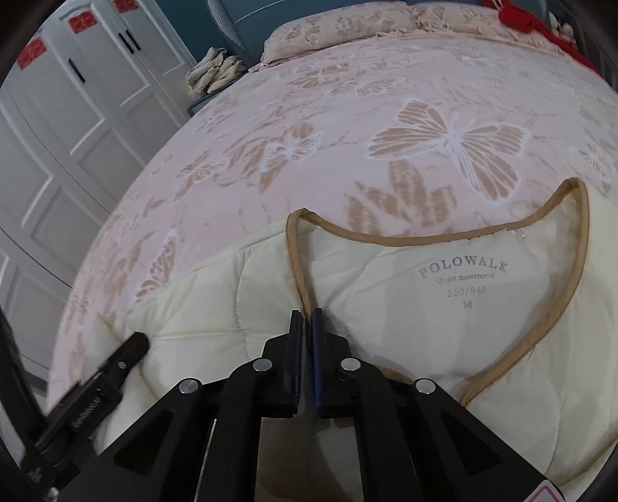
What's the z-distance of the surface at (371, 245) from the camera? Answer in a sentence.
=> From where the picture was taken, the surface at (371, 245) is about 13.4 centimeters away.
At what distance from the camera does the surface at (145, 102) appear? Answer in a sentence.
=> The surface at (145, 102) appears at a camera distance of 90.3 centimeters.
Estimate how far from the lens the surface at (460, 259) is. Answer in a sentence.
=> From the lens, the surface at (460, 259) is about 10.8 centimeters away.
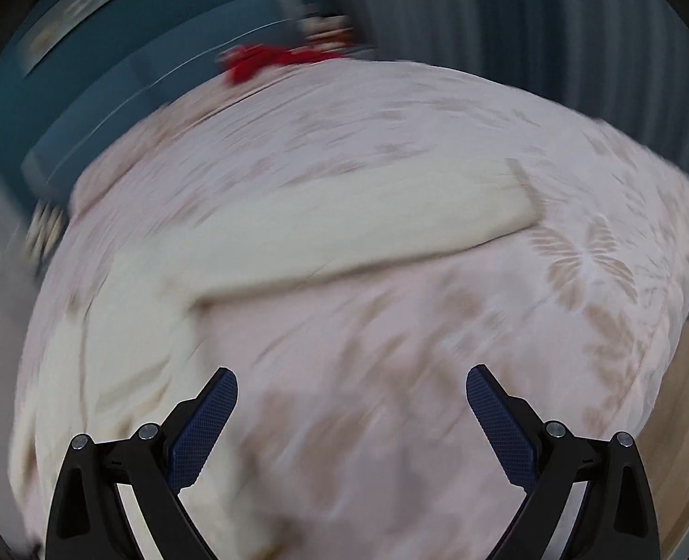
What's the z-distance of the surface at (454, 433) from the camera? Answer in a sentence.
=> From where the picture was taken, the surface at (454, 433) is about 18.1 centimeters away.
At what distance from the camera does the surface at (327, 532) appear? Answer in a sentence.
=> The surface at (327, 532) appears at a camera distance of 15.5 centimeters.
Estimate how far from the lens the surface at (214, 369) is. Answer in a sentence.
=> From the lens, the surface at (214, 369) is about 27.2 centimeters away.
